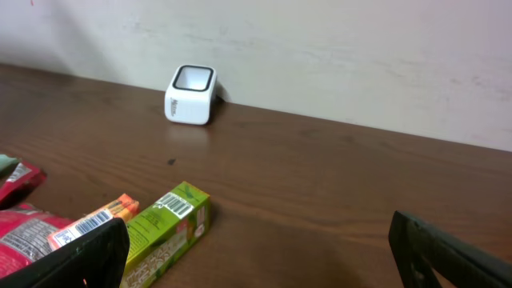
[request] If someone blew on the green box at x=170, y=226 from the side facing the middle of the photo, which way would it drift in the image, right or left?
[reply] left
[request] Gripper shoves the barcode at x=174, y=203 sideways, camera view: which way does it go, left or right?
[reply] left
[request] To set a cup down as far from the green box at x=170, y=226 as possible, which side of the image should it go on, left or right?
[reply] right
